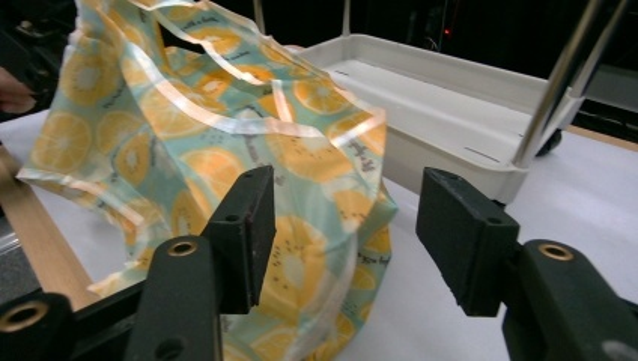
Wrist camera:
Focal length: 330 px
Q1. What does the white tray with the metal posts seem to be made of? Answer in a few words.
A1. White plastic

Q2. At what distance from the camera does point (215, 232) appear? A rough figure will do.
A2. Roughly 0.07 m.

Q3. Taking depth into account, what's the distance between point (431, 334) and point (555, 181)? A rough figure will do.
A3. About 0.24 m.

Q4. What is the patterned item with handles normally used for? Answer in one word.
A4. Carrying

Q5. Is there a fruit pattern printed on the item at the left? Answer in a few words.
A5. Yes, there is.

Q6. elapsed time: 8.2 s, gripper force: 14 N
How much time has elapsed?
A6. The elapsed time is 8.2 s.

